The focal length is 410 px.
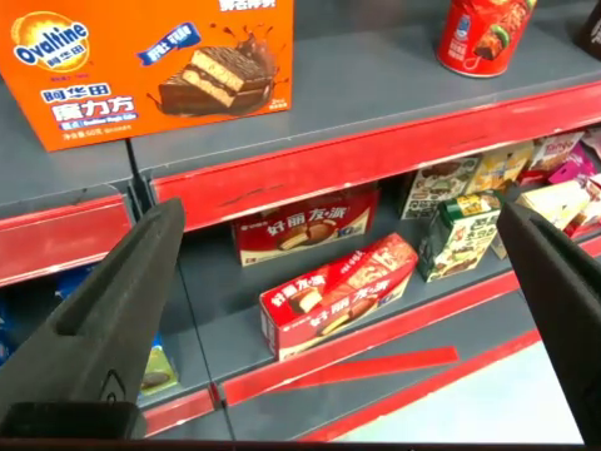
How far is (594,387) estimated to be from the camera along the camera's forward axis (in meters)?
0.077

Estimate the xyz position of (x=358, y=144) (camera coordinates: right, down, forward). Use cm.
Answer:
(4.8, -6.7, 33.7)

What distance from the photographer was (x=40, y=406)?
0.062m

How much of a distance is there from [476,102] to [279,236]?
0.404 meters

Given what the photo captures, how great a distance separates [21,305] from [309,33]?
591 millimetres

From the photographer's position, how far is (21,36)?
237 mm

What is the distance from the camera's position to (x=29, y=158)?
0.288m

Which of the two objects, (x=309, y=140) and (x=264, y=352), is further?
(x=264, y=352)

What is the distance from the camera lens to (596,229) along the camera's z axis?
31.43 inches

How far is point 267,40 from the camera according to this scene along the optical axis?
0.959 feet

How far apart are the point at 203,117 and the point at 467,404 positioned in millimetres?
1158

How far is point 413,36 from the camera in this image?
41.6 centimetres

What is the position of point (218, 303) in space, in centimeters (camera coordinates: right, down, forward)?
(-13.6, 12.9, 67.4)

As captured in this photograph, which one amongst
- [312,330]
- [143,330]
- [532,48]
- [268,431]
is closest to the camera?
[143,330]

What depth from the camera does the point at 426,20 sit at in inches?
17.38

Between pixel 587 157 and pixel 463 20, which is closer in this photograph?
pixel 463 20

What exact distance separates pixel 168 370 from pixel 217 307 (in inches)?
5.48

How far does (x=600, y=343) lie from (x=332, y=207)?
0.605 meters

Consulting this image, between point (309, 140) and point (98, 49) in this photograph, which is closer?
point (98, 49)

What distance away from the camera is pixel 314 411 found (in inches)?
34.04

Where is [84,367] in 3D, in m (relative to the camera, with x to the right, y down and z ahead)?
(-0.037, 0.024, 0.070)

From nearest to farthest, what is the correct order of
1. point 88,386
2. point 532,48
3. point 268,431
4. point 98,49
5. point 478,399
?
1. point 88,386
2. point 98,49
3. point 532,48
4. point 268,431
5. point 478,399

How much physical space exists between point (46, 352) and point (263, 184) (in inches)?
10.38
